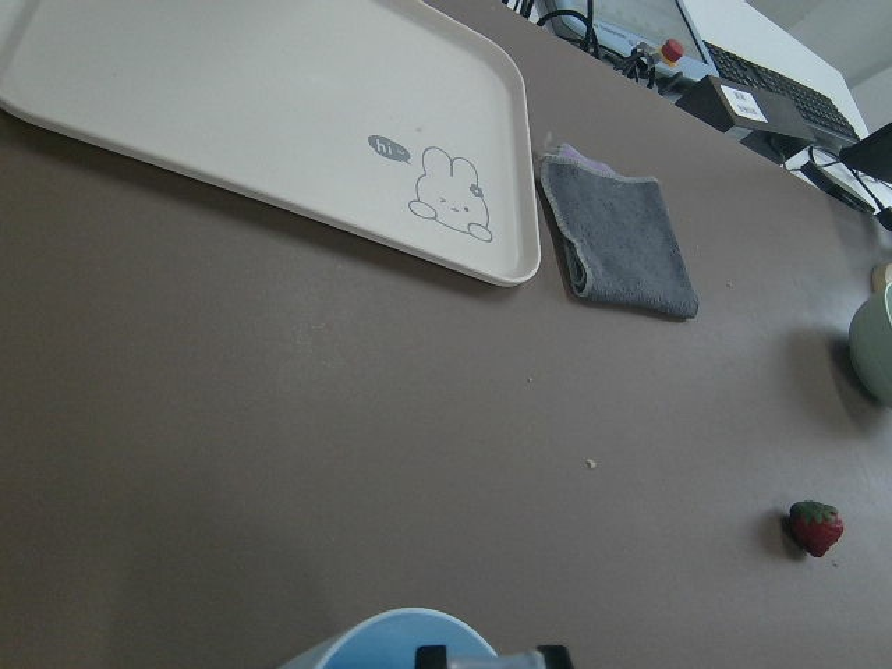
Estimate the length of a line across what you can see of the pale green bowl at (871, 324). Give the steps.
True size: about 8.7 cm
Opposite edges: (870, 297), (870, 392)
Apparent size = 392 - 297 = 95 px
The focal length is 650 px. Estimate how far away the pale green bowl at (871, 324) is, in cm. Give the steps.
Depth = focal length * true size / apparent size = 650 * 8.7 / 95 = 59.5 cm
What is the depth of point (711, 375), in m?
0.474
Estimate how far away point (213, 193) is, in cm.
31.6
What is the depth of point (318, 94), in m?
0.382
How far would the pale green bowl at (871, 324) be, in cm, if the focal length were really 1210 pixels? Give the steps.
Depth = focal length * true size / apparent size = 1210 * 8.7 / 95 = 110.8 cm
